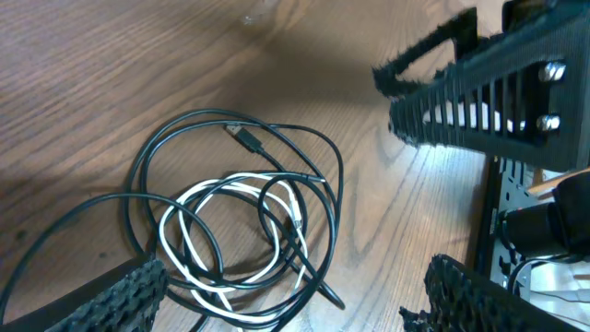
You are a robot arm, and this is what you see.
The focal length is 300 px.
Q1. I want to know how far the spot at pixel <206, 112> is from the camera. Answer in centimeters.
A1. It's 31.0 centimeters away.

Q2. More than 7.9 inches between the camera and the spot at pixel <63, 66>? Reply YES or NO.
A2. YES

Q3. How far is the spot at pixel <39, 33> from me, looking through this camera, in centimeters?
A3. Depth: 27.0 centimeters.

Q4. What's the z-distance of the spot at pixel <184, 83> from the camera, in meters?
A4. 0.314 meters from the camera.

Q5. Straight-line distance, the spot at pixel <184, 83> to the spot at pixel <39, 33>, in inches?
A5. approx 5.1 inches

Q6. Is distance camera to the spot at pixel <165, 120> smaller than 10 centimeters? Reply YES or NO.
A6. NO

